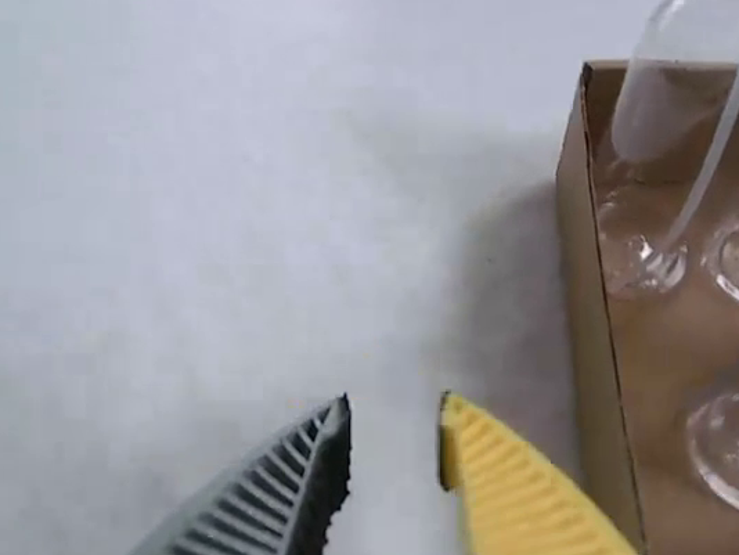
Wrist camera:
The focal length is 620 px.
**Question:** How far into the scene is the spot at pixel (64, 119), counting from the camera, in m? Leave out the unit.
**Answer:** 0.274

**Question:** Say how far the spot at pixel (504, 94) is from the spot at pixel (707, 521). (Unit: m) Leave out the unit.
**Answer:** 0.174

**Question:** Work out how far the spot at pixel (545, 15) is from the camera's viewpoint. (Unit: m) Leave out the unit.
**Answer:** 0.284

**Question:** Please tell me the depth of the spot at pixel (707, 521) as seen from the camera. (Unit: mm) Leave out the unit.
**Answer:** 164

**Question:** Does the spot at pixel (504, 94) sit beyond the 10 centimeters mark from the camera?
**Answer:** Yes

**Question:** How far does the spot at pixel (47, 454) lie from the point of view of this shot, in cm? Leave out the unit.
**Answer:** 19.3

